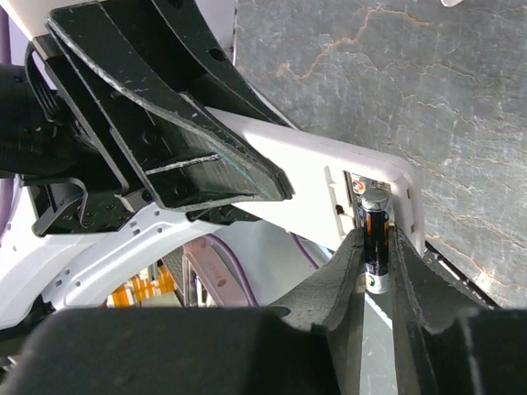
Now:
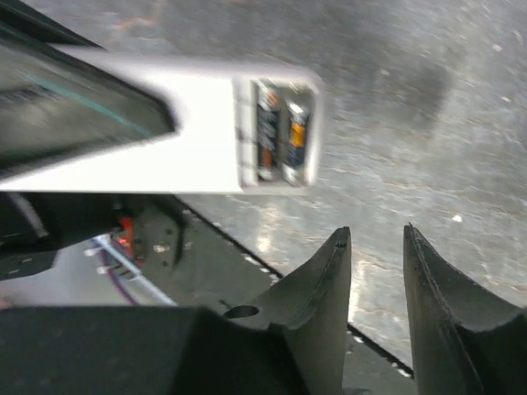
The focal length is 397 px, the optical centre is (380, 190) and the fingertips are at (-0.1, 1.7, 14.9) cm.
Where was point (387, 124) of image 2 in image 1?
out of view
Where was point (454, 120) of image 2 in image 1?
out of view
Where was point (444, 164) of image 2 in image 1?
out of view
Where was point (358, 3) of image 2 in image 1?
[526, 25]
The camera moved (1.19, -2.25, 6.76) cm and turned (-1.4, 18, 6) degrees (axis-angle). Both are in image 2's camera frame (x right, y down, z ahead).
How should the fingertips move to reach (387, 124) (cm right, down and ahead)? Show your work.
Match in image 1: out of view, so can't triangulate
Depth ≈ 23.8 cm
Right of the camera = (x − centre x) × depth ÷ focal length = (387 − 380) × 23.8 ÷ 397 = 0.4 cm
Down from the camera = (y − centre y) × depth ÷ focal length = (124 − 190) × 23.8 ÷ 397 = -4.0 cm
Offset = (right, down, depth) − fingertips = (0.4, -4.0, 23.8) − (-0.1, 1.7, 14.9) = (0.5, -5.7, 8.9) cm
Would closing now pinch that exact spot? no
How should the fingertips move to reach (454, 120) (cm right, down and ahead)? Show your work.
Match in image 1: out of view, so can't triangulate
Depth ≈ 21.9 cm
Right of the camera = (x − centre x) × depth ÷ focal length = (454 − 380) × 21.9 ÷ 397 = 4.1 cm
Down from the camera = (y − centre y) × depth ÷ focal length = (120 − 190) × 21.9 ÷ 397 = -3.9 cm
Offset = (right, down, depth) − fingertips = (4.1, -3.9, 21.9) − (-0.1, 1.7, 14.9) = (4.2, -5.6, 7.0) cm
Would closing now pinch that exact spot? no
